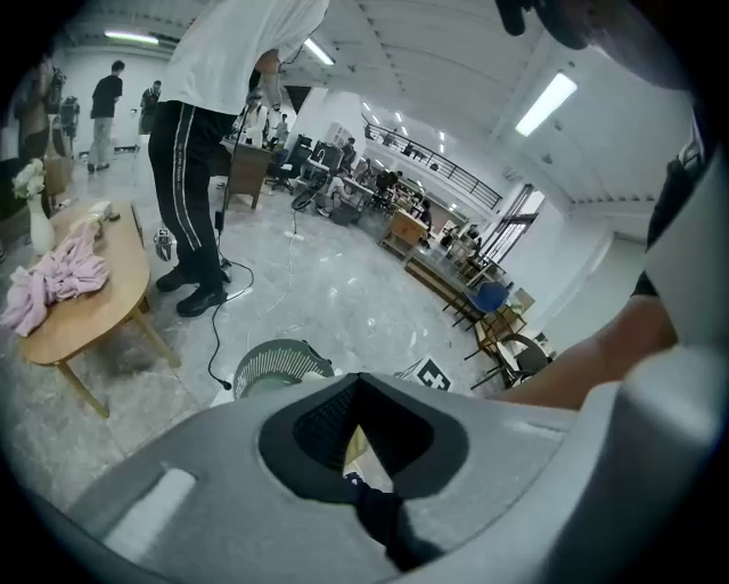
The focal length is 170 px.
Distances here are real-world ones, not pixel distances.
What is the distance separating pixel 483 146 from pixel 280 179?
4930 millimetres

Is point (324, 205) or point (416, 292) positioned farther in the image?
point (324, 205)

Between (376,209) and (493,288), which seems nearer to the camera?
(493,288)

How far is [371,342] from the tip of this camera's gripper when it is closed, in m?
1.209

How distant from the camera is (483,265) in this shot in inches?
126.20

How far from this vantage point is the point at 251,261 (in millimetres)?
1254

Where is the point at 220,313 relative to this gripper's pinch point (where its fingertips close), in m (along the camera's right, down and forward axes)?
(-0.809, 0.085, 0.710)

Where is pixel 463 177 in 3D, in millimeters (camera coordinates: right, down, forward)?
(2813, -3076, 3858)

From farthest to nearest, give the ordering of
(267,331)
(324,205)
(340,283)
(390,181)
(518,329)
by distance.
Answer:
(390,181)
(324,205)
(518,329)
(340,283)
(267,331)

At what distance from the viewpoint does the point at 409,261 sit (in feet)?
10.128

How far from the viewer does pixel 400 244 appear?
10.815 feet

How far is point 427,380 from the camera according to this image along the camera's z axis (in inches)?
8.40

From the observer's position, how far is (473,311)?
2585 mm

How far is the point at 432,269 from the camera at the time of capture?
9.936 ft

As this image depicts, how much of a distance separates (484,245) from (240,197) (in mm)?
5919

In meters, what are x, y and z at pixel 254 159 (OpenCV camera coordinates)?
(-1.194, -1.460, 1.482)

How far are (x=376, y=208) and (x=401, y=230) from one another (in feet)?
5.104

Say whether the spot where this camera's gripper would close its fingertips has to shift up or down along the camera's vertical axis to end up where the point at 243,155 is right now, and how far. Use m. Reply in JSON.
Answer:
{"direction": "up", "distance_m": 1.477}

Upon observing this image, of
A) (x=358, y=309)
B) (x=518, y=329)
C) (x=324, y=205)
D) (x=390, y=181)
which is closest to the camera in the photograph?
(x=358, y=309)

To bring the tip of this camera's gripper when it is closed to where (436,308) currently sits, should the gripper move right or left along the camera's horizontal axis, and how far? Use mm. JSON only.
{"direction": "right", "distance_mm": 1074}

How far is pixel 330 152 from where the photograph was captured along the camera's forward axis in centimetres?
342.9

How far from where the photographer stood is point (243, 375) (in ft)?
1.735

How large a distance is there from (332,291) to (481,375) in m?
1.883

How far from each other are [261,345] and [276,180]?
392.9 centimetres

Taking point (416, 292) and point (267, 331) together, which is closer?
point (267, 331)

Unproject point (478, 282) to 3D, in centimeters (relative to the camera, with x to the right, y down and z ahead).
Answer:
(243.4, -13.5, 315.1)

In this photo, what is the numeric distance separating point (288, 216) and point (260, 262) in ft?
4.368
